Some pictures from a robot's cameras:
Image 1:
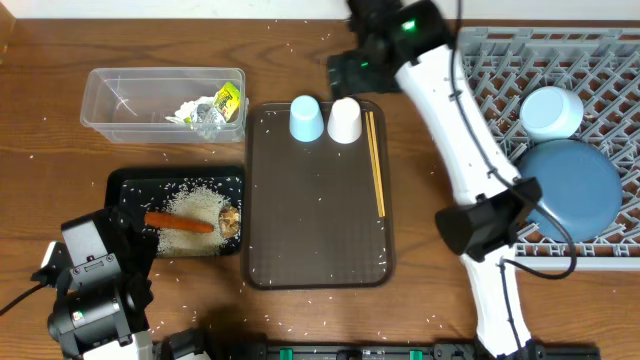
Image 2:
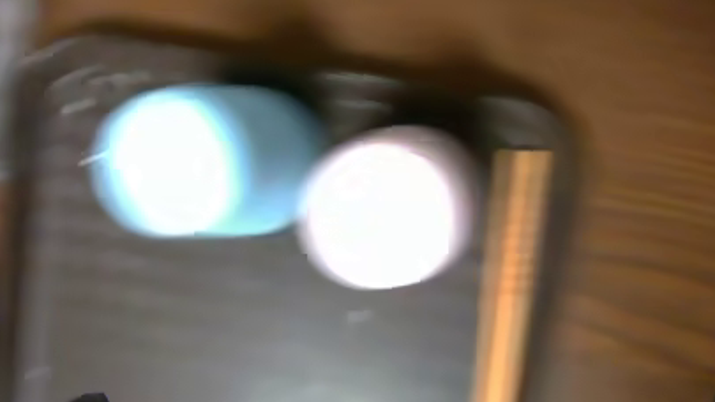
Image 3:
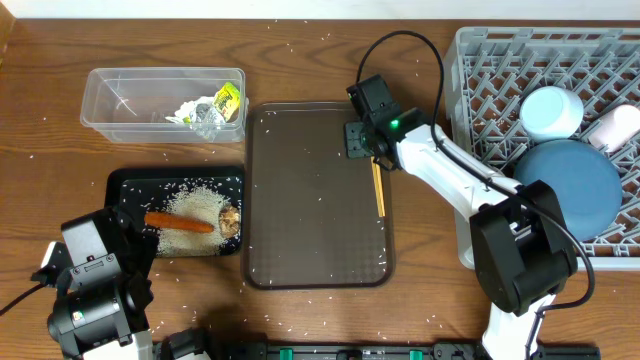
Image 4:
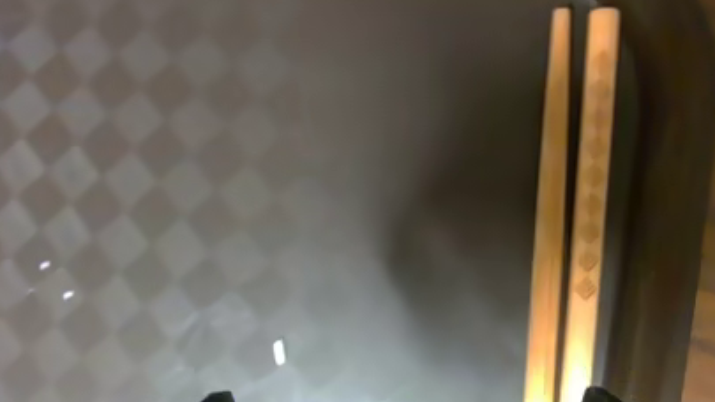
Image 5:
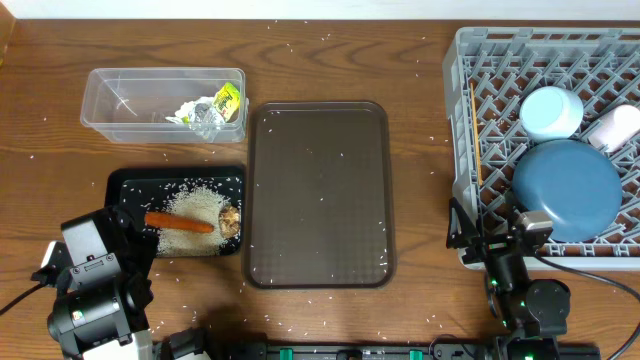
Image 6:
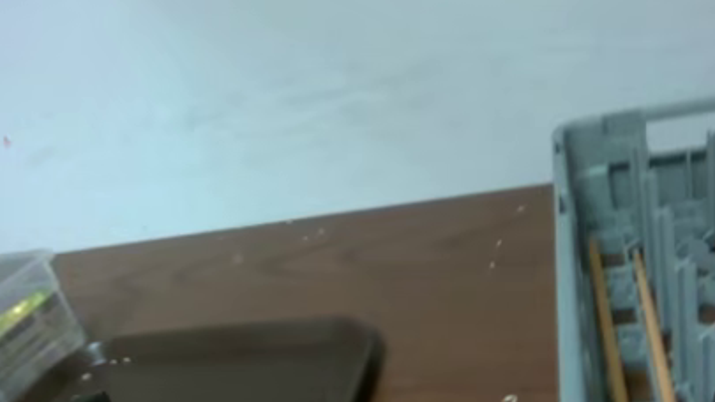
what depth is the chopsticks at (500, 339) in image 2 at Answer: It's about 0.291 m away.
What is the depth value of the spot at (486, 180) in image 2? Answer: 0.288 m.
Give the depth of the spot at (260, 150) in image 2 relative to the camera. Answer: Approximately 0.243 m.
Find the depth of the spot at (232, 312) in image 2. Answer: 0.318 m, roughly.
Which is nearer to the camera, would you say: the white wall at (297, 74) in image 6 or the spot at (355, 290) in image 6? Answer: The spot at (355, 290) in image 6.
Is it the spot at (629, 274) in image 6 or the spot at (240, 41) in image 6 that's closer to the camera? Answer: The spot at (629, 274) in image 6 is closer.
